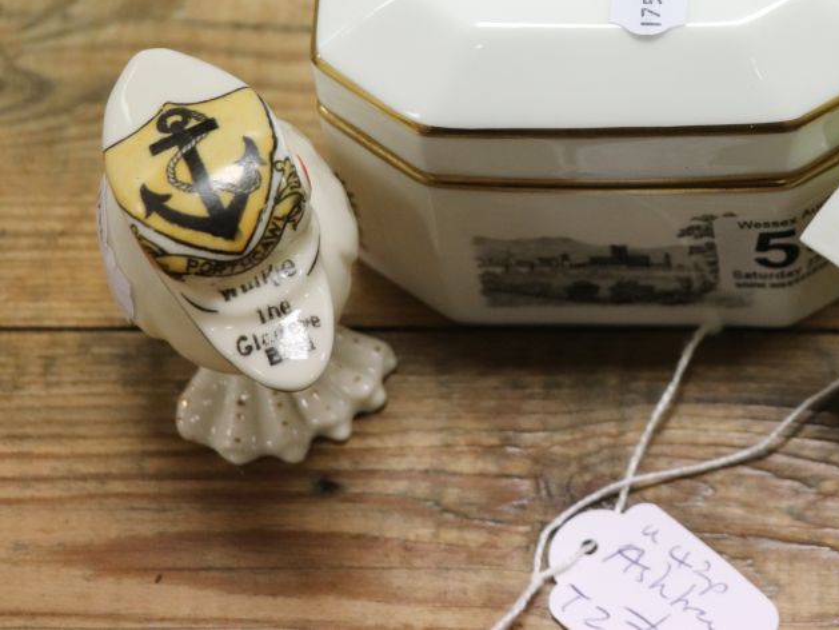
**Question:** how about the crested china bird figurine at <232, 258>, is it farther than 1.2 meters from the camera
(A) No (B) Yes
**Answer:** A

**Question:** How far off is the octagonal lidded box at <588, 100> from whoever took this picture?
(A) 1.043 meters (B) 2.025 meters (C) 0.537 meters
**Answer:** C

**Question:** Distance between the crested china bird figurine at <232, 258> and the surface at <103, 409> please
(A) 0.090 meters (B) 0.051 meters
**Answer:** A

**Question:** What's the distance from my viewpoint to the surface at <370, 367>?
(A) 0.582 meters (B) 1.063 meters
**Answer:** A

**Question:** What's the camera's distance to the surface at <103, 409>?
(A) 0.588 meters (B) 1.051 meters
**Answer:** A

**Question:** What's the 3D distance the surface at <554, 330> to the octagonal lidded box at <588, 100>?
(A) 0.079 meters (B) 0.111 meters
**Answer:** A

**Question:** Checking: how far is the surface at <554, 330> from my camera right now?
(A) 0.597 meters (B) 0.313 meters
**Answer:** A

**Question:** The surface at <619, 362> — depth?
(A) 1.282 meters (B) 0.592 meters
**Answer:** B

